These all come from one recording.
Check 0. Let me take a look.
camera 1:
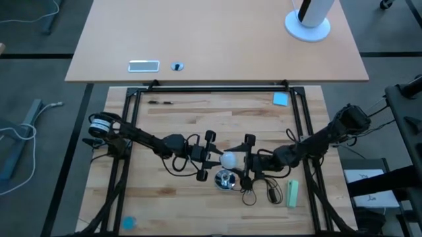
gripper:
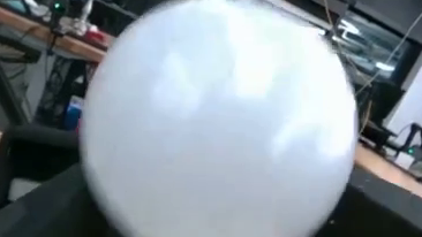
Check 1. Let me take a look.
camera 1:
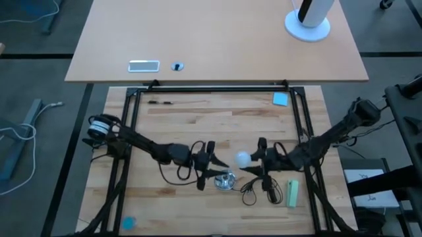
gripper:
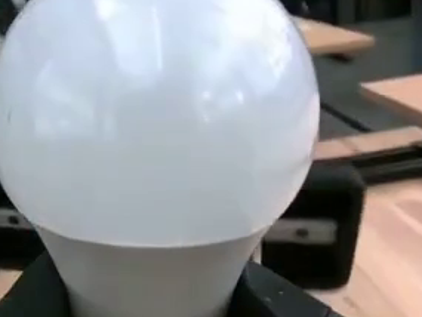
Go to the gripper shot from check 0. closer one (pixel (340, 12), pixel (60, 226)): Pixel (60, 226).
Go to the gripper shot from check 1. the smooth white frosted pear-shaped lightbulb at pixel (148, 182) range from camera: 0.2 feet.
